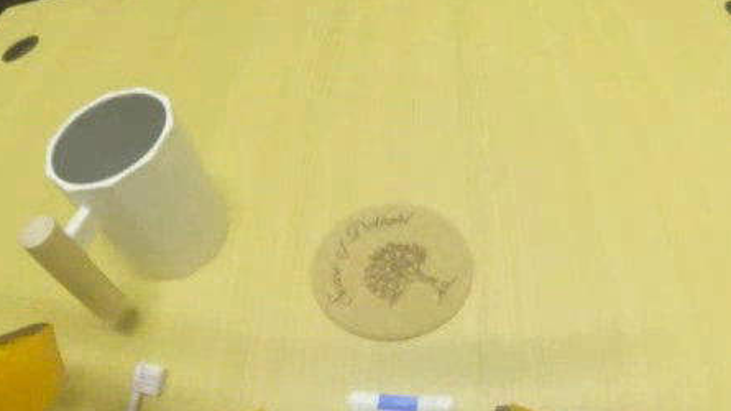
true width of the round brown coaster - 0.092 m
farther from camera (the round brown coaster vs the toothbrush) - the round brown coaster
